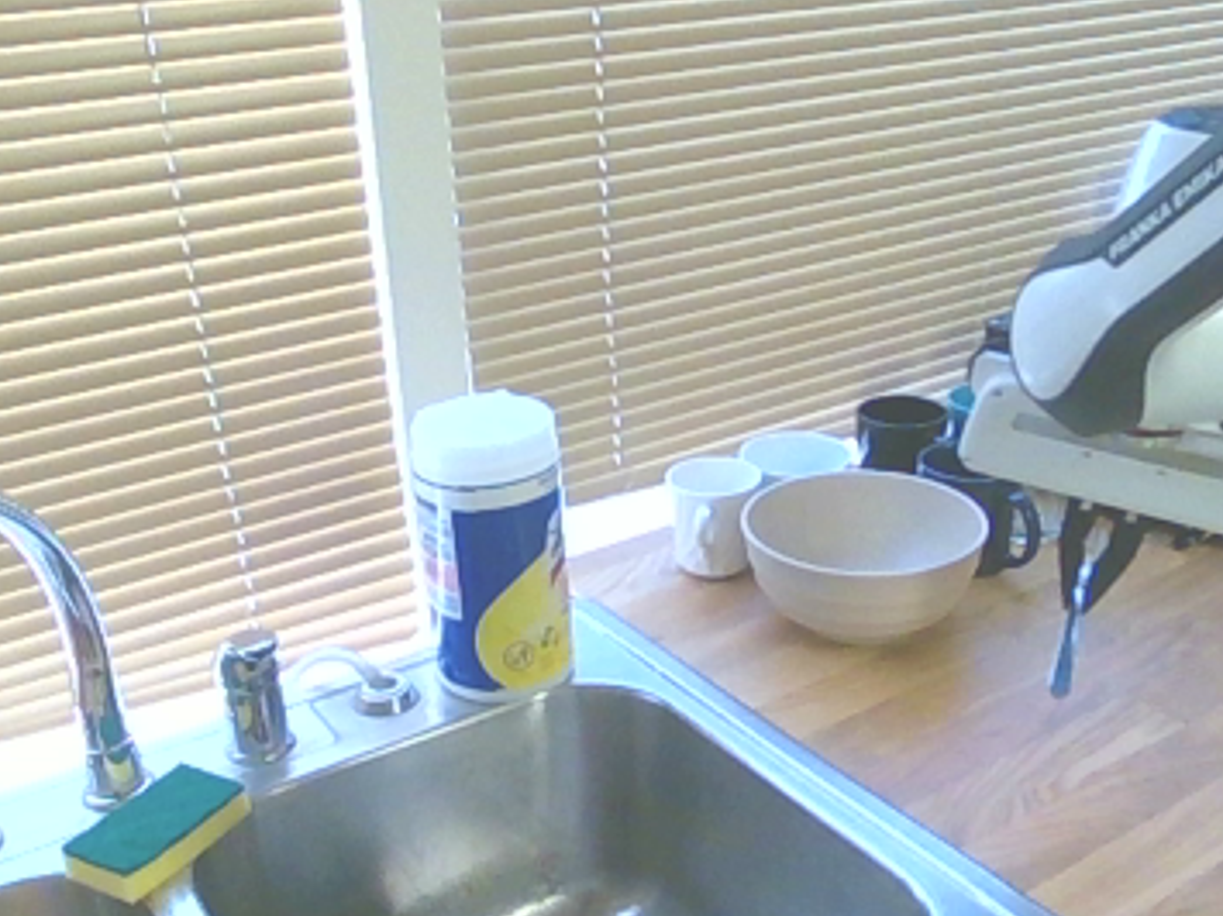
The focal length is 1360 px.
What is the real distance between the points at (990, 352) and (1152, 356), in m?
0.226
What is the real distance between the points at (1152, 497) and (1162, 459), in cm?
2.7
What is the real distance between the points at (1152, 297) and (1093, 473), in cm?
27.2
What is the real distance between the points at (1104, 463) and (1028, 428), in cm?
5.0
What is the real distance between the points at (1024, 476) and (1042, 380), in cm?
21.2
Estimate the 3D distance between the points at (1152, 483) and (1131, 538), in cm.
5.0
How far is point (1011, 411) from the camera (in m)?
0.853
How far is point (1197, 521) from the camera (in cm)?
83.7
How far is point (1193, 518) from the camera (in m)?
0.836
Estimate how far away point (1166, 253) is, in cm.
59.0
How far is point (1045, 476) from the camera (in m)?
0.867
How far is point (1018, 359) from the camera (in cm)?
69.1
